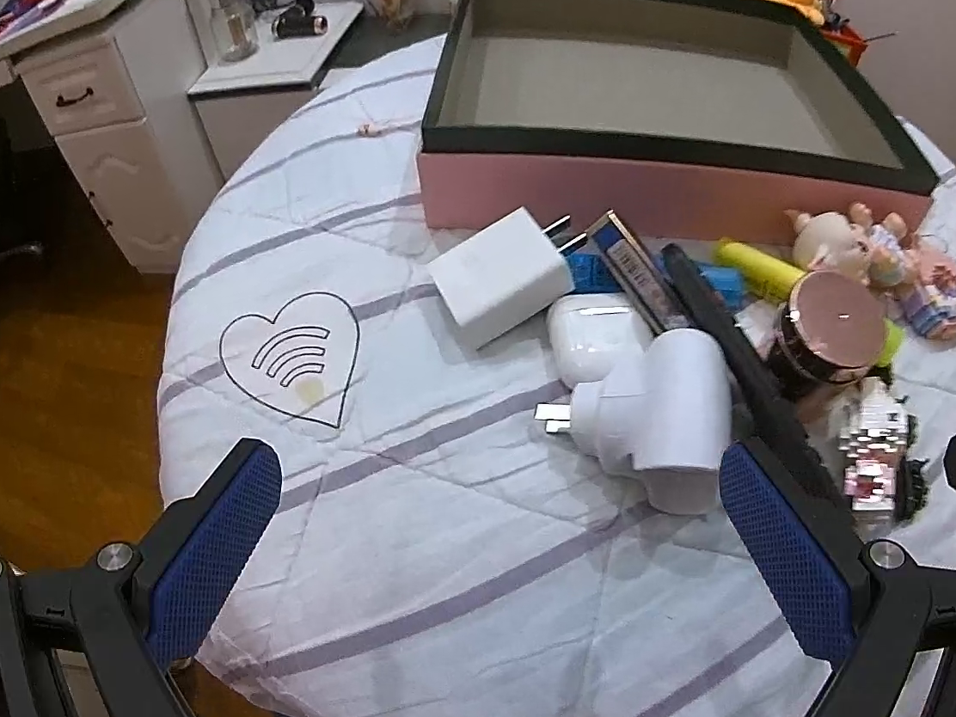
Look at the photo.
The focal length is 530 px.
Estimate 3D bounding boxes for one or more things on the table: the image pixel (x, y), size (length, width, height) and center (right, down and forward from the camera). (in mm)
1. white plug adapter: [506, 272]; [48, 39, 26]; [9, -31, 217] mm

